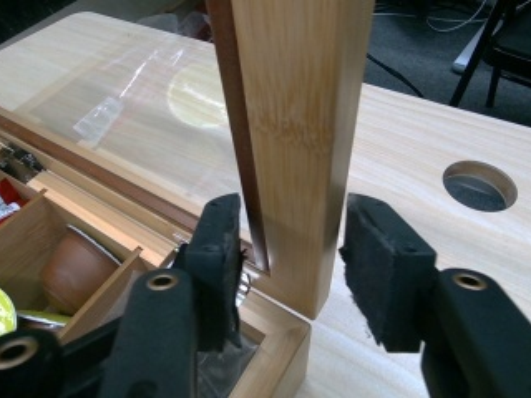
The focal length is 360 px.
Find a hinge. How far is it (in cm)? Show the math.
Location: (19, 163)
Edges: (13, 177), (27, 151)
Span in pixels = sqrt((27 - 13)**2 + (177 - 151)**2) = 30 px
Actual span ~ 1.6 cm
Depth = focal length * actual span / span in pixels = 360 * 1.6 / 30 = 19.2 cm
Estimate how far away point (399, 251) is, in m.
0.072
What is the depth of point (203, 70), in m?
0.385
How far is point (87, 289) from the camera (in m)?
0.174
